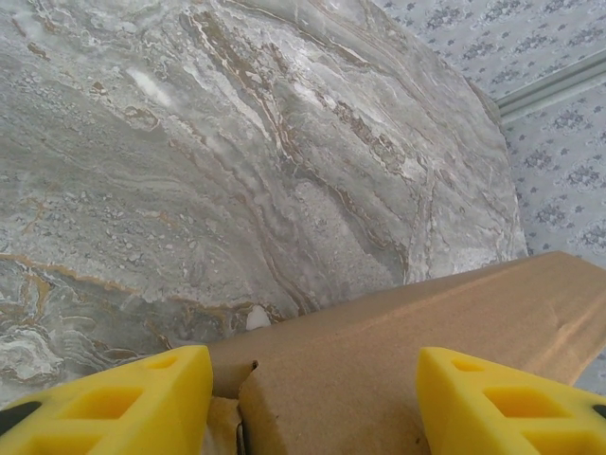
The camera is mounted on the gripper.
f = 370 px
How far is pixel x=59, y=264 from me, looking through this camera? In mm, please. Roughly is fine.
197 millimetres.
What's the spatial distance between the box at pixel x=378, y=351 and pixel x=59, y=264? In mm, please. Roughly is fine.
177 millimetres.
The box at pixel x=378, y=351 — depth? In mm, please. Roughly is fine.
114 millimetres.
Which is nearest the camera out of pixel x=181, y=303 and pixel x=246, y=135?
Pixel x=181, y=303.
